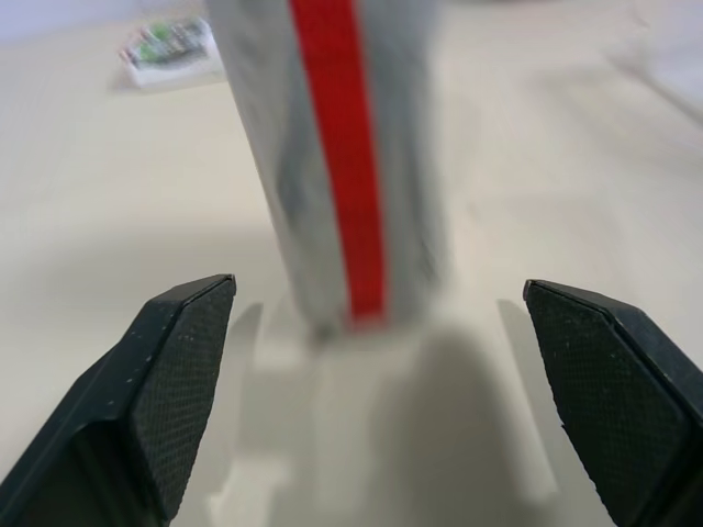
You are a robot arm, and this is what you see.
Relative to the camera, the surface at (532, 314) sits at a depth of 10 cm.
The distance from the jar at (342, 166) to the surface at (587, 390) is 6 cm.
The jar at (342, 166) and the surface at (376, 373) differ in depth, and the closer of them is the jar at (342, 166).
